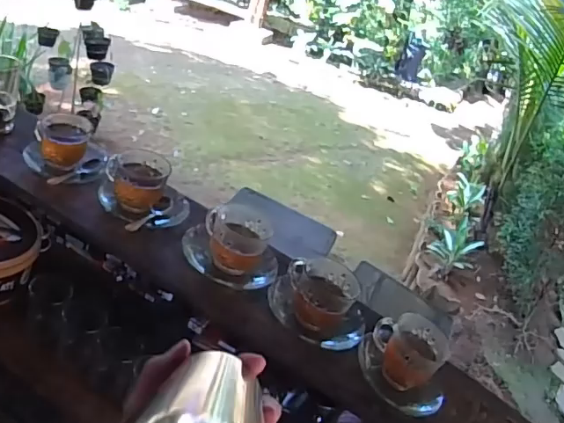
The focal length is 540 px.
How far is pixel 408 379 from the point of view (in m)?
0.652

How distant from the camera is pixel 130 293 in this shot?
0.837 meters

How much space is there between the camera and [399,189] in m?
5.234

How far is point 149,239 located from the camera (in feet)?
2.434

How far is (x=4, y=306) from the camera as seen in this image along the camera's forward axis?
2.235ft

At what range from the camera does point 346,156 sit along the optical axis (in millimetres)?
5417

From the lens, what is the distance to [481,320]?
3023 mm

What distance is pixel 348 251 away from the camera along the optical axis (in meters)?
3.779
